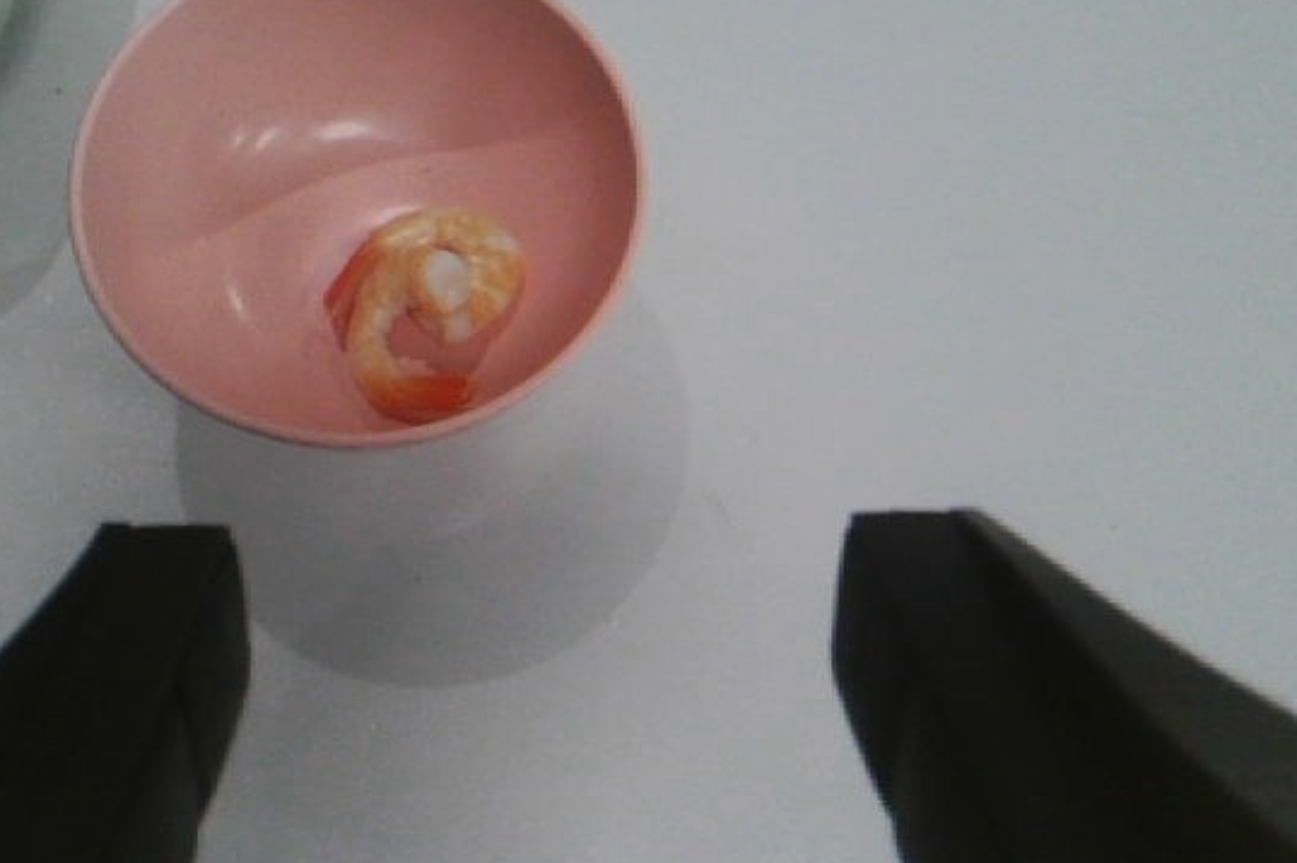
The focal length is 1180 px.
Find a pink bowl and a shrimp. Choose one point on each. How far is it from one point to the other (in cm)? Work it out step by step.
Pink bowl: at (336, 85), depth ≈ 33.0 cm
Shrimp: at (437, 266), depth ≈ 30.4 cm
Difference in the image plane ≈ 5.9 cm
Depth difference = 33.0 − 30.4 = 2.6 cm
Straight-line distance = √(difference in the image plane² + depth difference²) = √(5.9² + 2.6²) = 6.4 cm
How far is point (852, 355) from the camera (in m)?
0.334
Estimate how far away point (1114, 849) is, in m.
0.073
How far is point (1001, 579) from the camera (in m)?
0.094
